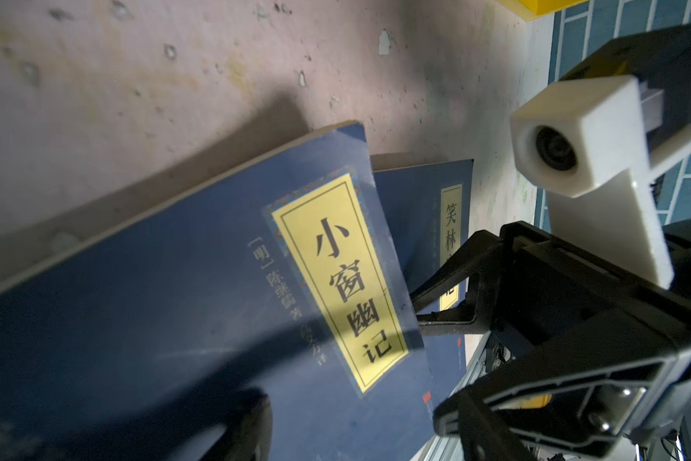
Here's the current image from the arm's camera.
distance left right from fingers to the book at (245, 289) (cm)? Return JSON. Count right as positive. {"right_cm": -3.3}
